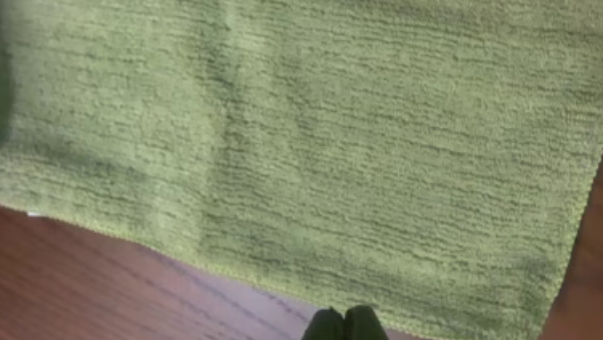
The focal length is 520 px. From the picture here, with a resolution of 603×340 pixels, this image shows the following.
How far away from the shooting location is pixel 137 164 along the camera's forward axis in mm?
256

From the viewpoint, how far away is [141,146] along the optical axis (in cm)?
25.3

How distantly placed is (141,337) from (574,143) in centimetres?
22.4

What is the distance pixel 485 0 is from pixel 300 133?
3.59 inches

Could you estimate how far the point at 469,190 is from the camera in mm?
204

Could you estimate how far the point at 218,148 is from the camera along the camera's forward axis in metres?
0.239

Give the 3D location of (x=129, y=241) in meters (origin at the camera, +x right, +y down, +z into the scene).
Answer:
(-0.085, 0.035, 0.266)

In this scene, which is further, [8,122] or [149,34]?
[8,122]

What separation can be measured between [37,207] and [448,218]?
0.206 meters

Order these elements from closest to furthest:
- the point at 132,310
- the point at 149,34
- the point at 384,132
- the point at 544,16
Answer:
the point at 544,16, the point at 384,132, the point at 149,34, the point at 132,310

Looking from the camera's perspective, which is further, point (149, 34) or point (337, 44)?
point (149, 34)

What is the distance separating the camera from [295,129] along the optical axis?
0.225 meters

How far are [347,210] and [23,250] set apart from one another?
0.184 metres

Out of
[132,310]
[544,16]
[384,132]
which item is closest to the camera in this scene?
[544,16]

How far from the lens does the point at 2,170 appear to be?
28.0 cm

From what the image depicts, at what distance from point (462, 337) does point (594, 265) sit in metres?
0.060

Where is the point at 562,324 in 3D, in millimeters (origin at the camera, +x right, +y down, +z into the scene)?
(103, 61, 200)

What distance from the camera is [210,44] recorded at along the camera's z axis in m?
0.232

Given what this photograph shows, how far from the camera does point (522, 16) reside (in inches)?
7.34

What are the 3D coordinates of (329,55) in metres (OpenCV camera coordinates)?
(0.012, -0.047, 0.214)

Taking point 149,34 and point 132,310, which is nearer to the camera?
point 149,34

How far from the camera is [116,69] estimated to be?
0.824 feet

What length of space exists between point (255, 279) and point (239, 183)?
0.149 ft
